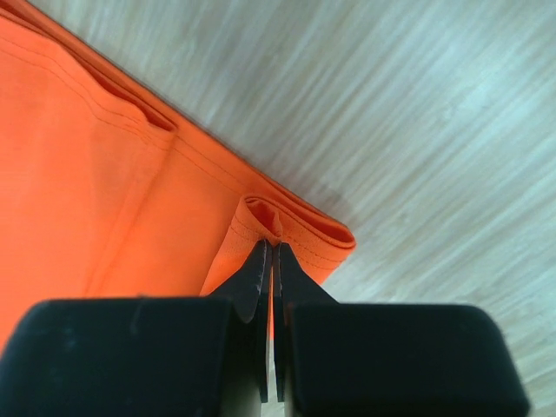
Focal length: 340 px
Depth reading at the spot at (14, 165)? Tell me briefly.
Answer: About 19.7 centimetres from the camera.
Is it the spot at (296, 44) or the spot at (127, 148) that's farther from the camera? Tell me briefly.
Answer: It's the spot at (127, 148).
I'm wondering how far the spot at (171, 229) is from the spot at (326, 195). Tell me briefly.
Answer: ~9.3 centimetres
